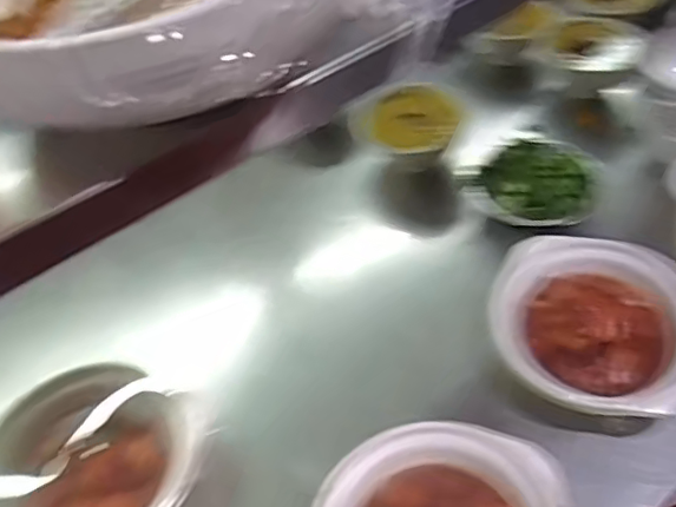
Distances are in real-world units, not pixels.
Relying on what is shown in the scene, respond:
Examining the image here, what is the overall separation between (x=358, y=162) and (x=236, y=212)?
217 millimetres

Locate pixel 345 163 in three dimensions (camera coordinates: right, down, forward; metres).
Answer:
(0.012, -0.146, 1.109)

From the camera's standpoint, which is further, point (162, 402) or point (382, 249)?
point (382, 249)

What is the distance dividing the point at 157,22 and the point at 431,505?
558 mm

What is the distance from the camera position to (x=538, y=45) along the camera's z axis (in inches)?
48.35

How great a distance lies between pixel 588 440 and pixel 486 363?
0.155 meters

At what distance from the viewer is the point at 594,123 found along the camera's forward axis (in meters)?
1.229

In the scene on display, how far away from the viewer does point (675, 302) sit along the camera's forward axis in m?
0.873

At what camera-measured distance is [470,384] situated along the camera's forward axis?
85.6 centimetres

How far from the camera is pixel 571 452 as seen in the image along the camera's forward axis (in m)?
0.764

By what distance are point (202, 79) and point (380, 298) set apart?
0.677 meters

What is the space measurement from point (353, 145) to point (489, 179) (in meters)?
0.228

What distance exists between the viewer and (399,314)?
3.135 ft

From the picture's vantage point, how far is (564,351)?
0.813 m

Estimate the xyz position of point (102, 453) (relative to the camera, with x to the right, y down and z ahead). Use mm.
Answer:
(-258, 219, 767)

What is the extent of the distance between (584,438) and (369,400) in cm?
26.3

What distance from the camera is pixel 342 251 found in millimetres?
1035

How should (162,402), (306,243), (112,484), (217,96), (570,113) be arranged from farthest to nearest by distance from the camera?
(570,113)
(306,243)
(162,402)
(112,484)
(217,96)

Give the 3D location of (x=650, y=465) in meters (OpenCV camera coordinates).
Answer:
(0.350, 0.237, 0.745)

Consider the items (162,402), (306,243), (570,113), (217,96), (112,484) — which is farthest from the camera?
(570,113)

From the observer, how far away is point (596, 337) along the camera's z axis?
2.643 ft

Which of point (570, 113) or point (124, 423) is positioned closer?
point (124, 423)
